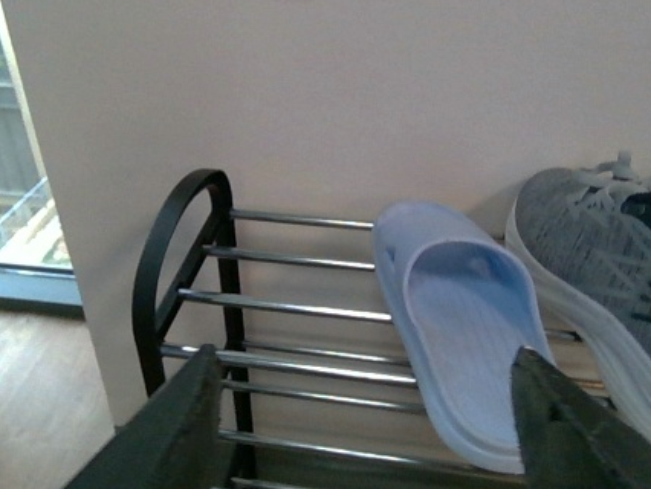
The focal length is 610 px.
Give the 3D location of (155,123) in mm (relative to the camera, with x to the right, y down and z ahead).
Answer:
(-154, -110, 544)

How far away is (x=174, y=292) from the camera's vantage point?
1.474 ft

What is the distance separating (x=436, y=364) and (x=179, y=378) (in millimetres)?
297

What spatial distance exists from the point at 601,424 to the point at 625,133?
481mm

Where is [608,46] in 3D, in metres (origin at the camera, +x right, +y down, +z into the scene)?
(0.217, -0.152, 0.463)

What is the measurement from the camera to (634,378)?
34.5 cm

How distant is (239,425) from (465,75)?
480mm

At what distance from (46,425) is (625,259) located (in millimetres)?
948

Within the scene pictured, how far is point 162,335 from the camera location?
42.4 cm

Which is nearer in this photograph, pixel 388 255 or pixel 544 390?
pixel 544 390

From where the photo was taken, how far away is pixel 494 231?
1.826ft

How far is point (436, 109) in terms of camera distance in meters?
0.504

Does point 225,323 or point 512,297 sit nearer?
point 512,297

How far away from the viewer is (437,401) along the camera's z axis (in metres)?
0.345

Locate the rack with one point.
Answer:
(171,268)

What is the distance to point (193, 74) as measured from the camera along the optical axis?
1.689ft

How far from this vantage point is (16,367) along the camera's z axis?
1108mm

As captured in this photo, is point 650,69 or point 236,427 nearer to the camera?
point 650,69
